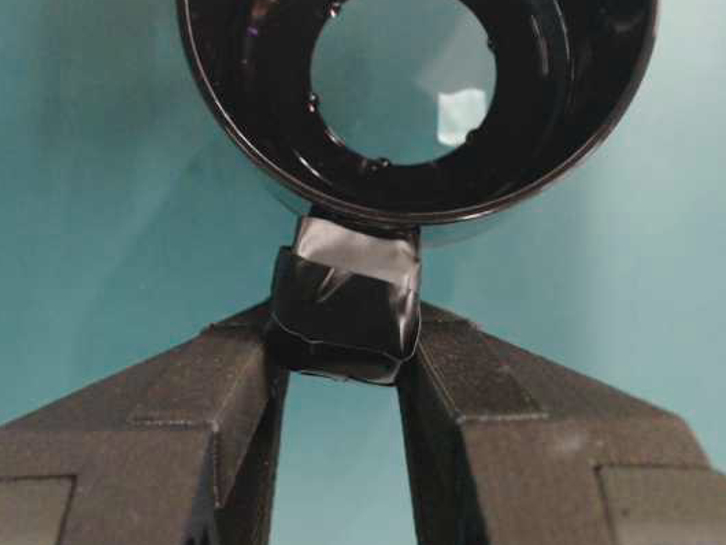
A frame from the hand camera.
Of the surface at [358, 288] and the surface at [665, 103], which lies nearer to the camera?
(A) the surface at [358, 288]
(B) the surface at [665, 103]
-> A
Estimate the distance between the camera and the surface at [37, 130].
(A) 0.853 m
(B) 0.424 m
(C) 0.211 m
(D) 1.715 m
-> C
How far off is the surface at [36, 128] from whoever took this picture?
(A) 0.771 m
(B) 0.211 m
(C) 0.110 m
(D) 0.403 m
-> B
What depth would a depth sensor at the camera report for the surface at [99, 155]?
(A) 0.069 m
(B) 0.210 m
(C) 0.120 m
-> B
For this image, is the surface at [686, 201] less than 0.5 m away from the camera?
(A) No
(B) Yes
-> B
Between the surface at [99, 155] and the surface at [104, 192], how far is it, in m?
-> 0.009 m
